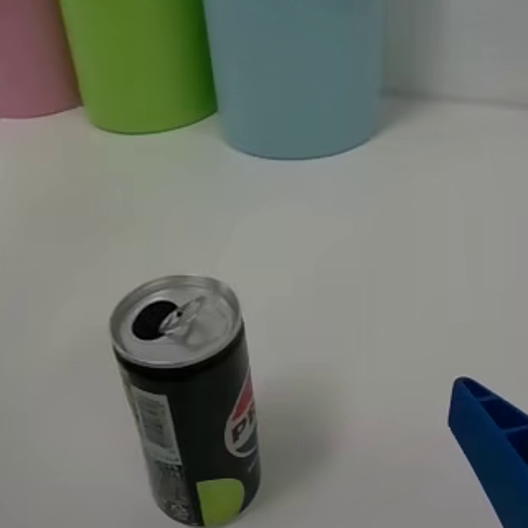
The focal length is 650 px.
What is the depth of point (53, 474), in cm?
31.7
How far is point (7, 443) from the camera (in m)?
0.338
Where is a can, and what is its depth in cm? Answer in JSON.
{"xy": [183, 360], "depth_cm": 23.3}
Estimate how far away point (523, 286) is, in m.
0.393
